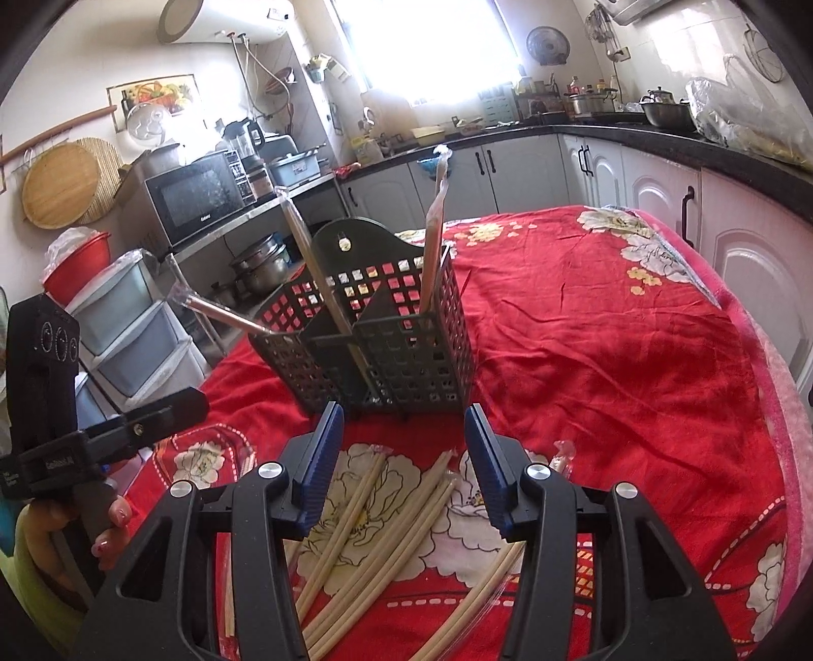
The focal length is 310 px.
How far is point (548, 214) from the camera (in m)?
0.516
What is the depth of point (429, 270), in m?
0.164
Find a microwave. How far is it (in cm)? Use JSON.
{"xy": [179, 203], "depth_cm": 77.6}
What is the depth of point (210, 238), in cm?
88.8
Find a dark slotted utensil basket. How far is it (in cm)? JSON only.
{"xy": [419, 356], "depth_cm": 22.0}
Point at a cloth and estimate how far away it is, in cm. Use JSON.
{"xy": [602, 345], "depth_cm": 23.1}
